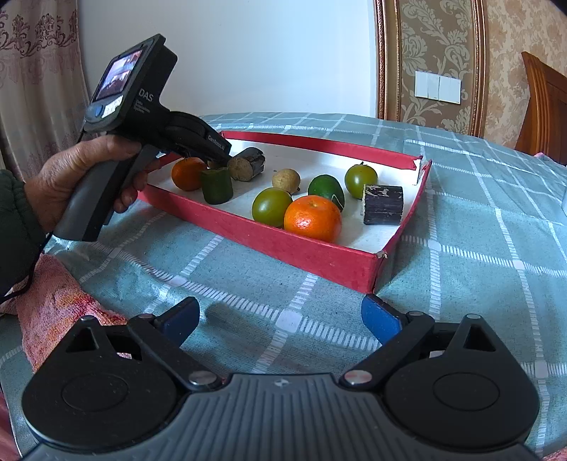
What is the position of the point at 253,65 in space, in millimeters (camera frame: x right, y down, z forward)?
(-95, -605, 795)

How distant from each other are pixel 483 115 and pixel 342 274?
973 millimetres

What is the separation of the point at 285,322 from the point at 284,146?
0.274m

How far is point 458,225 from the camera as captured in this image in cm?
21.9

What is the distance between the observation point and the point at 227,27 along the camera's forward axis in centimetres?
71.3

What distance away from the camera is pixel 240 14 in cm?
67.8

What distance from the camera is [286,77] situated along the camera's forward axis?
80.8 cm

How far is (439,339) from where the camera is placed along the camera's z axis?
7.9cm

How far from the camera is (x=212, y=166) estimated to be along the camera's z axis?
0.273 metres

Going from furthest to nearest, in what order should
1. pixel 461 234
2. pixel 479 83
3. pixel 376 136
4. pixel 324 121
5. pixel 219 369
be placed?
pixel 479 83
pixel 324 121
pixel 376 136
pixel 461 234
pixel 219 369

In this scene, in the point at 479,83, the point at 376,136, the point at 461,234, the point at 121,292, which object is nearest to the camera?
the point at 121,292

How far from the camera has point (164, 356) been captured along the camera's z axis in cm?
6.3

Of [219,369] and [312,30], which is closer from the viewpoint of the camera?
[219,369]

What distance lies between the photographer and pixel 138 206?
294 mm

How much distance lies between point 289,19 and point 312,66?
0.640ft

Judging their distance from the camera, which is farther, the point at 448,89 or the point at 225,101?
the point at 225,101

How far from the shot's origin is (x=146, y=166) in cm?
22.3

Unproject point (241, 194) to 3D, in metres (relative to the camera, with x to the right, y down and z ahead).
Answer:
(-0.044, -0.047, 0.289)

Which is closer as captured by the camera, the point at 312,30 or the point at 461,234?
the point at 461,234

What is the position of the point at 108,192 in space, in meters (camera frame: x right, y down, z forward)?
(-0.141, -0.036, 0.182)

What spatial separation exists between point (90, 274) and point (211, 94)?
0.892 metres

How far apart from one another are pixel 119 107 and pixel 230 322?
167mm

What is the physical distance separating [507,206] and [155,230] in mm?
410
